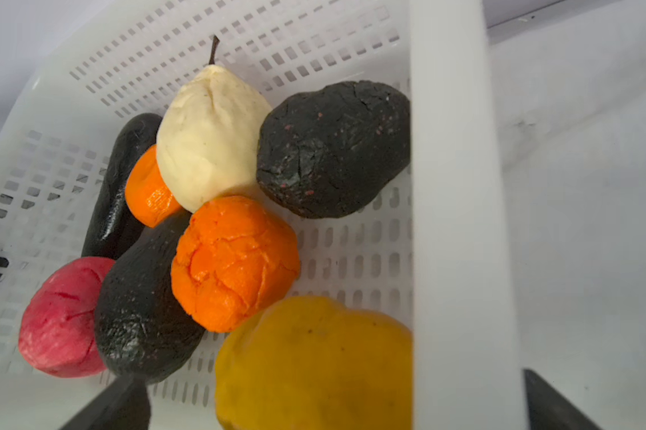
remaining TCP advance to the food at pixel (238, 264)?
8.1cm
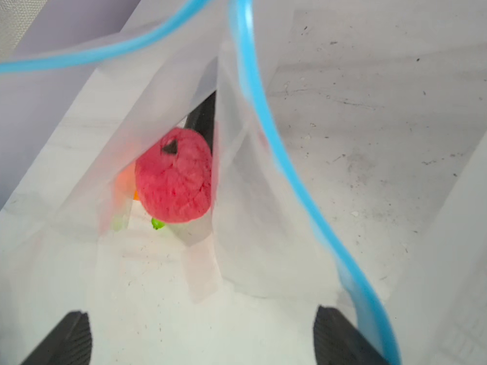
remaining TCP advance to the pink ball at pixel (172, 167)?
15.2cm
